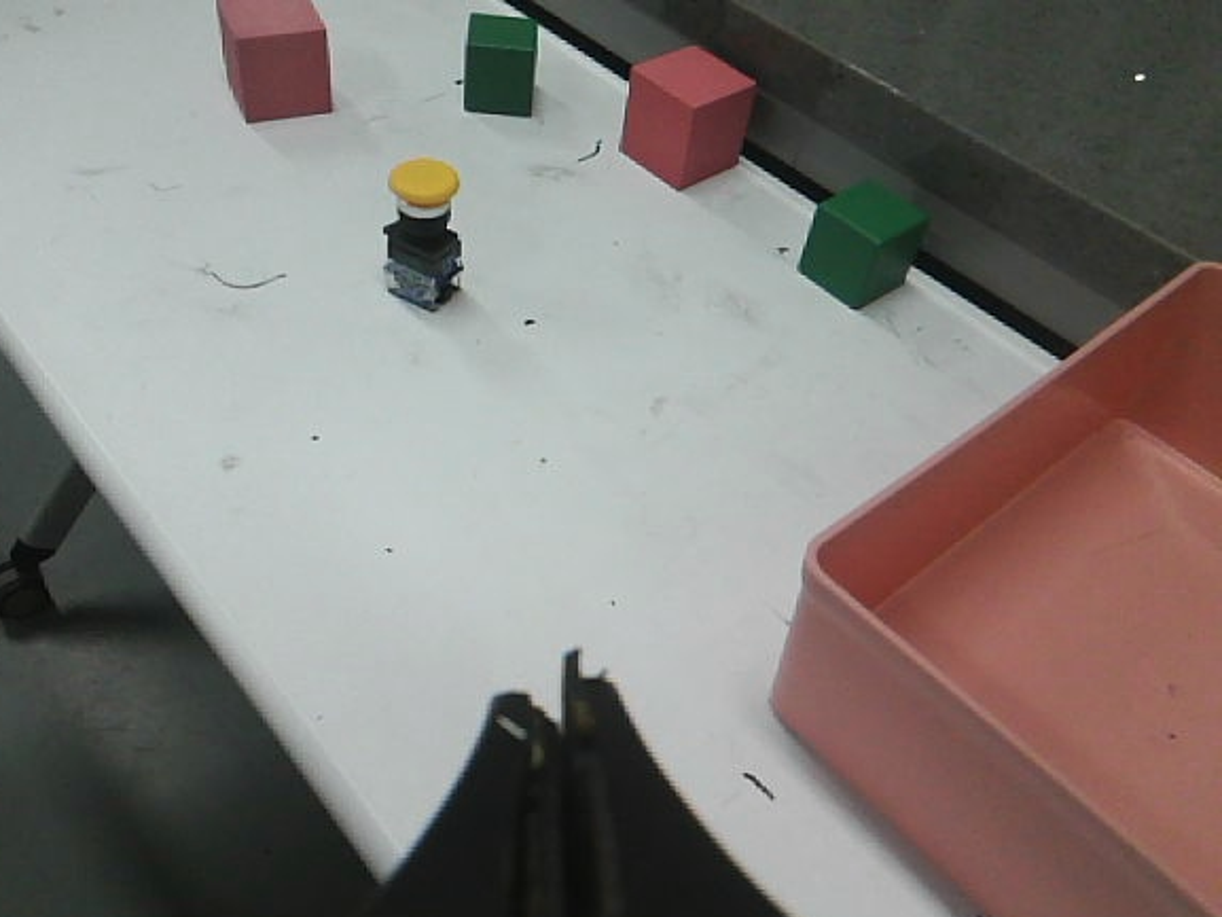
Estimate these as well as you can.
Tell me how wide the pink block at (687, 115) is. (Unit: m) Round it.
0.08 metres

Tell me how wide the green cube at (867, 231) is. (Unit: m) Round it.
0.06 metres

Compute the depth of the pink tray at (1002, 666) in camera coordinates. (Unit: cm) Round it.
46 centimetres

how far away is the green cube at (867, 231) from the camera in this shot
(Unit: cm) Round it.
60 centimetres

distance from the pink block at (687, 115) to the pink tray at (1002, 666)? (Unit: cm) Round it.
39 centimetres

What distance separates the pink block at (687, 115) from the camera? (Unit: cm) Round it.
66 centimetres

